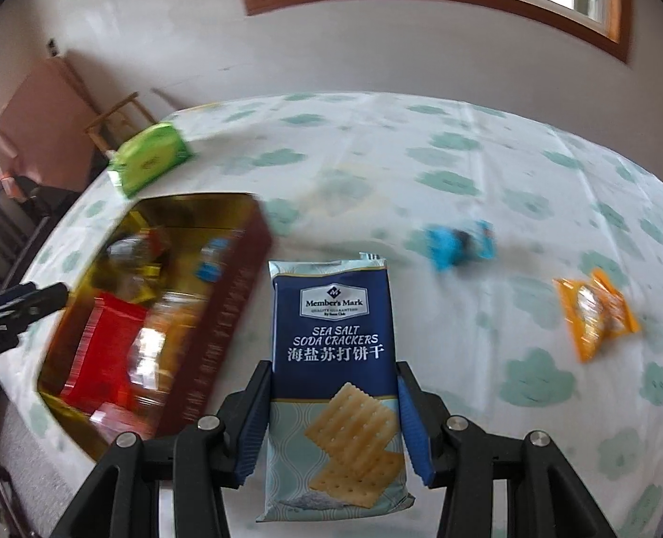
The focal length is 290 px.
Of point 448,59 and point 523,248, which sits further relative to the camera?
point 448,59

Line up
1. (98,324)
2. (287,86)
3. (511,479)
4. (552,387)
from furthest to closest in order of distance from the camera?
(287,86) > (98,324) > (552,387) > (511,479)

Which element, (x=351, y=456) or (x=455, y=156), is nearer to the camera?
(x=351, y=456)

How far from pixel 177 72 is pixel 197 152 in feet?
4.229

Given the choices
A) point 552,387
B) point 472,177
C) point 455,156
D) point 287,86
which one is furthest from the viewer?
point 287,86

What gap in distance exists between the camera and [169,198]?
0.829 ft

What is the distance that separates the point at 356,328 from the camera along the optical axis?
0.117 metres

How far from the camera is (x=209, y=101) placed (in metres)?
1.248

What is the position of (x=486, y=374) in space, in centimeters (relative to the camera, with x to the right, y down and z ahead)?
(10.4, 6.8, 16.4)

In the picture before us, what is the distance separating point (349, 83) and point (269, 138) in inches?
34.13

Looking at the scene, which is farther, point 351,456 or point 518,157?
point 518,157

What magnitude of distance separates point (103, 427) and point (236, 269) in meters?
0.154

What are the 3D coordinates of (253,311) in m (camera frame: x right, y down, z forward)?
(-0.060, 0.033, 0.217)

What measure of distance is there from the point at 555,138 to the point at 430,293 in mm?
413

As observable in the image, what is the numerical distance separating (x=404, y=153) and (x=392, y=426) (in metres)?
0.311

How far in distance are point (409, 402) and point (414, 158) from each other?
0.295m

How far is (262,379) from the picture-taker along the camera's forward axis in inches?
3.87

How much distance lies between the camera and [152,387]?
16.7 centimetres

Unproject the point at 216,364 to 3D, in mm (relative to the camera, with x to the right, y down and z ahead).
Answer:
(-79, 64, 179)

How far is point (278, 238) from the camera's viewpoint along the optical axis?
261mm

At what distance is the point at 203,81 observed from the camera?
116.1 centimetres

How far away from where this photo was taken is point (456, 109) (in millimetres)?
404

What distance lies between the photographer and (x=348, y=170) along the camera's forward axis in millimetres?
312
